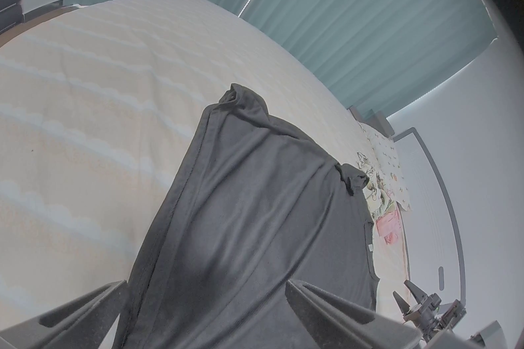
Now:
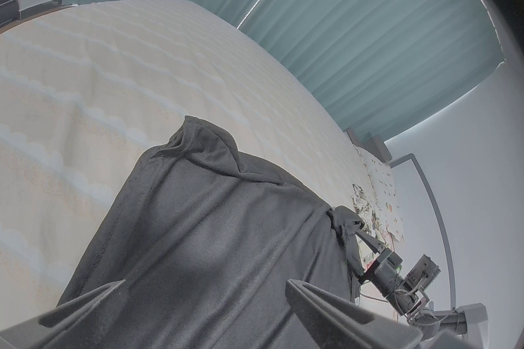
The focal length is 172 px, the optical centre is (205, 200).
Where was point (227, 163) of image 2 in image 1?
[261, 117]
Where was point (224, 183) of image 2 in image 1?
[260, 132]
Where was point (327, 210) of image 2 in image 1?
[336, 164]
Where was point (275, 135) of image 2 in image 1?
[288, 105]
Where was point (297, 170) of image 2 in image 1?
[308, 132]
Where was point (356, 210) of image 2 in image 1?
[362, 174]
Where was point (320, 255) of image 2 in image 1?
[334, 196]
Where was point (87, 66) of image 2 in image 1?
[144, 48]
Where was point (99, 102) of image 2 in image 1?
[165, 74]
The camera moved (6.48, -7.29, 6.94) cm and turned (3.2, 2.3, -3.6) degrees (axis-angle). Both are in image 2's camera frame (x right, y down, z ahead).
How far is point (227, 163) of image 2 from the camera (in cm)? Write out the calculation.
Match in image 1: (261, 117)
Lens distortion: too large to triangulate
Estimated depth ≈ 20.8 cm
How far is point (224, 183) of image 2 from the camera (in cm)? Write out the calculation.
Match in image 1: (260, 132)
Lens distortion: too large to triangulate
Estimated depth ≈ 20.8 cm
